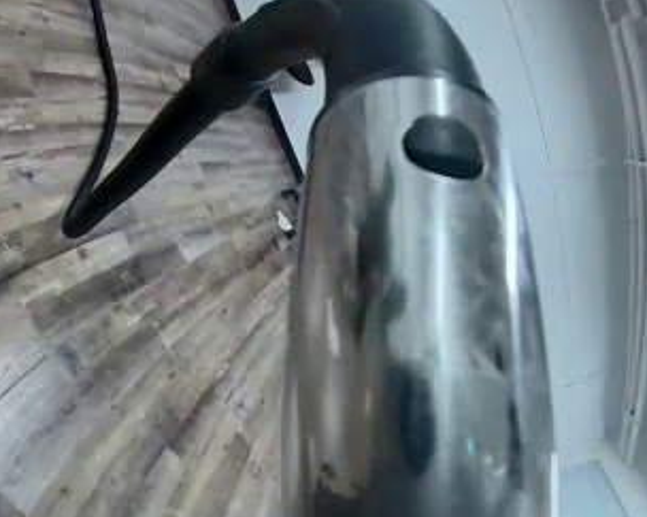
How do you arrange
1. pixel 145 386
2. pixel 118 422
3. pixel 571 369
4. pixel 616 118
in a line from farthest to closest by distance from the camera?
1. pixel 571 369
2. pixel 616 118
3. pixel 145 386
4. pixel 118 422

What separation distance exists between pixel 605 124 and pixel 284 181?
2.750 m

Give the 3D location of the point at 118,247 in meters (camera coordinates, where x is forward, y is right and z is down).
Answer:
(0.999, -0.637, -0.057)

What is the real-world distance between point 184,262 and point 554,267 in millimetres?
2960

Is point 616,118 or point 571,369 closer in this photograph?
point 616,118

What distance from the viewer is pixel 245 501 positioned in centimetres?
94.0

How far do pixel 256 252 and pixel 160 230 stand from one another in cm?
65.2

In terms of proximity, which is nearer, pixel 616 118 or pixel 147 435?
pixel 147 435

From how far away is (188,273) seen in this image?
1.251 metres

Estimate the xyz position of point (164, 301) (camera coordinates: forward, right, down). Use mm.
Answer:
(1088, -535, 122)

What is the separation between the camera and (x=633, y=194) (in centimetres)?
193.7

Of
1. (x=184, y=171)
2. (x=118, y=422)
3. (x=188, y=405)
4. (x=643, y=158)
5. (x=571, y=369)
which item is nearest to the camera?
(x=118, y=422)

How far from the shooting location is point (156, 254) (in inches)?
44.78

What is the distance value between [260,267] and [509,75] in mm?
2404

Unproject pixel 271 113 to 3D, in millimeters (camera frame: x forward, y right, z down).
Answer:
(2764, -453, -1195)

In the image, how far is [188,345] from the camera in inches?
43.21

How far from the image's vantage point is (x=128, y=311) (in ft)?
3.087

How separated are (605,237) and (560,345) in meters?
1.244

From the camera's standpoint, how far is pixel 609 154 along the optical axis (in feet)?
7.242

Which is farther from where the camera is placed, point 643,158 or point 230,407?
point 643,158

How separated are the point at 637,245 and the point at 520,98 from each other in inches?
63.16

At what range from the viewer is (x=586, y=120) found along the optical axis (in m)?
2.202

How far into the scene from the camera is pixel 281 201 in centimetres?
241.4
